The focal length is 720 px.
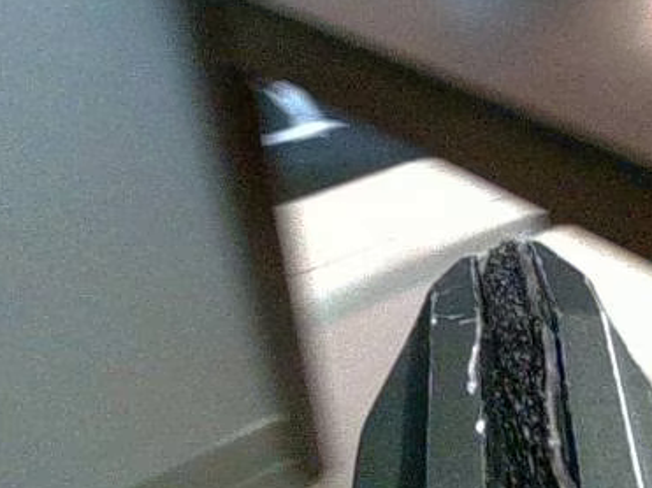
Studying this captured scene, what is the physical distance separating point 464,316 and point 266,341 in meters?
0.762

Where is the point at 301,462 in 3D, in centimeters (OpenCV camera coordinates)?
(-2.9, 28.1, 97.0)

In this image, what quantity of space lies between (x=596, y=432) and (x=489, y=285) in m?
0.026

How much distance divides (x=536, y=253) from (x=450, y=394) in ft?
0.082

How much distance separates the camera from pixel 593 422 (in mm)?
69

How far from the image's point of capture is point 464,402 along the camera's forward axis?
7.5 cm

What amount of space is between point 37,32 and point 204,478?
60.5 cm

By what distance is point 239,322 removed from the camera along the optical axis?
82.5cm

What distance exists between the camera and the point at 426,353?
0.083 m

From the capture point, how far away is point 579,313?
0.079 m

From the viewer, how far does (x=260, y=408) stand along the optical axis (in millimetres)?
926

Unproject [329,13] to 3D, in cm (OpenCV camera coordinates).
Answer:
(0.2, -11.9, 36.9)

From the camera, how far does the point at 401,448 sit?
0.241 feet

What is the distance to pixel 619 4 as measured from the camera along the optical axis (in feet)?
1.171

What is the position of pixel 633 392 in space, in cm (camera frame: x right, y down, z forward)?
(3.1, 1.5, 7.1)

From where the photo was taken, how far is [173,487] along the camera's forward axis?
95.1 cm
